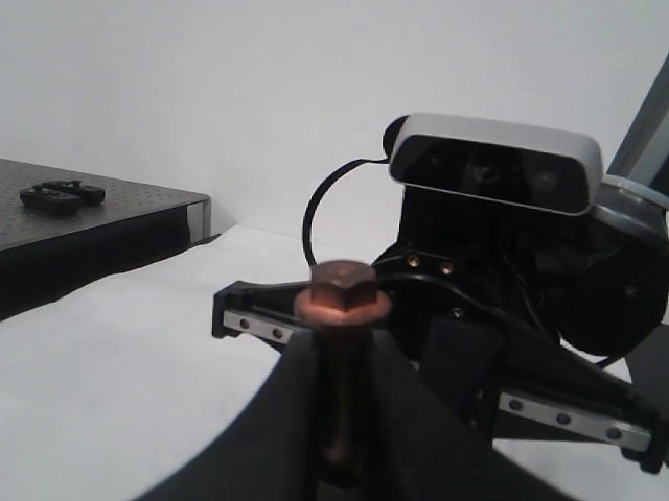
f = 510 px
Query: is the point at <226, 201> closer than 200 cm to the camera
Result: Yep
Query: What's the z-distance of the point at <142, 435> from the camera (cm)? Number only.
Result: 37.2
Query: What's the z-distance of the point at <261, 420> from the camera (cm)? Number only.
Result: 8.0
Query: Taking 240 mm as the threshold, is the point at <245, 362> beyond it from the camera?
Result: Yep
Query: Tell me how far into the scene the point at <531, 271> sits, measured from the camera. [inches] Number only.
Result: 9.7
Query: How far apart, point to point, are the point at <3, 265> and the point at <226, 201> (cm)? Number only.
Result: 38.6
